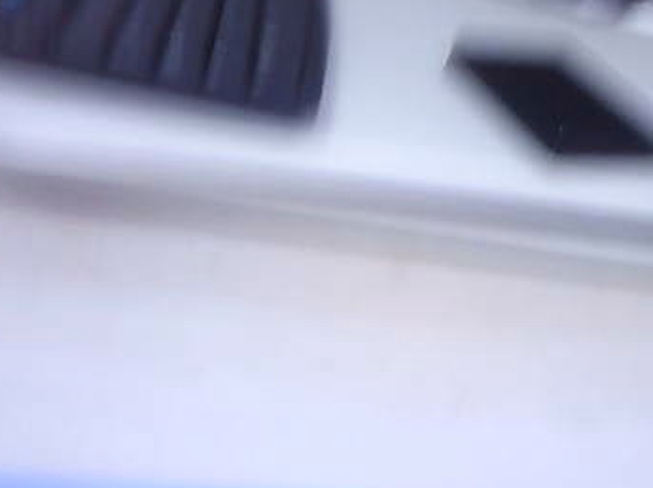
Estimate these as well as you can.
The range from the camera to the point at (122, 454) is 29.7 cm.
The point at (540, 125) sits 42.9 cm from the camera.
The distance between the lens and the point at (89, 91) is 37.0 cm.
The z-distance from the camera to the point at (513, 411) is 34.7 cm.
The range from the camera to the point at (2, 104) is 35.8 cm.
Of the two, the point at (27, 19) and the point at (388, 44), the one nearest the camera is the point at (27, 19).
Going straight from the point at (2, 104) to the point at (27, 19) covers 4.3 cm.
